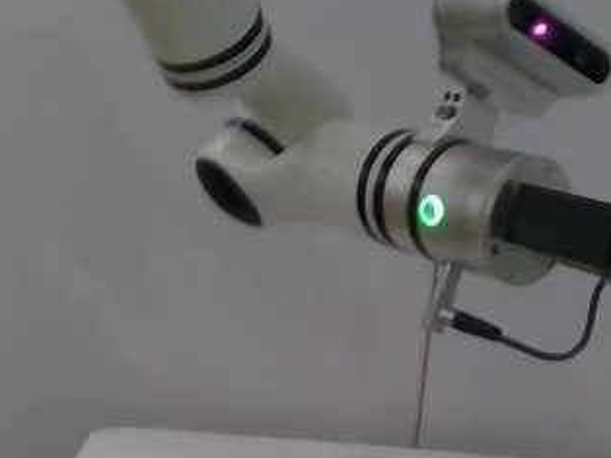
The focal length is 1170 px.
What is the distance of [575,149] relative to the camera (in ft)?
2.64

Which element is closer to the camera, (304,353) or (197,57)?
(197,57)

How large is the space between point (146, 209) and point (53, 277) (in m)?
0.08

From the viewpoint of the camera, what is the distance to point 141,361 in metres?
0.81

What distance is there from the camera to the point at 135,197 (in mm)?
798

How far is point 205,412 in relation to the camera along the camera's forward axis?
822mm

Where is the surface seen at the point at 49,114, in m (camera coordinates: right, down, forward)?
(-0.168, -0.076, 0.787)

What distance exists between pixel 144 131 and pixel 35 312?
0.14 meters

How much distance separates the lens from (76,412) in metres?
0.82

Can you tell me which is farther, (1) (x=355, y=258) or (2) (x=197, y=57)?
(1) (x=355, y=258)

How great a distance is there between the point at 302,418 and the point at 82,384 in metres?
0.15

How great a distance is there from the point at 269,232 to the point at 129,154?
107 mm

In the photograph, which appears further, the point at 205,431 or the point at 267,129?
the point at 205,431

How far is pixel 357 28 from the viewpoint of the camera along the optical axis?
785mm

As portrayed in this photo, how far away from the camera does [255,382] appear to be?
821 mm

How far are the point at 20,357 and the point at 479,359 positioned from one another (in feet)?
1.03

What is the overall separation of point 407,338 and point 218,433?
0.479 feet

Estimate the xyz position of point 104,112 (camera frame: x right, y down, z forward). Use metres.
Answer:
(-0.133, -0.078, 0.787)

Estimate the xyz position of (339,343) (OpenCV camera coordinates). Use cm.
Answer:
(2.4, 8.0, 81.9)

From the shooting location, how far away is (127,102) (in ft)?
2.58

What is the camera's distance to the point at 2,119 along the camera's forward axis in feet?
2.58
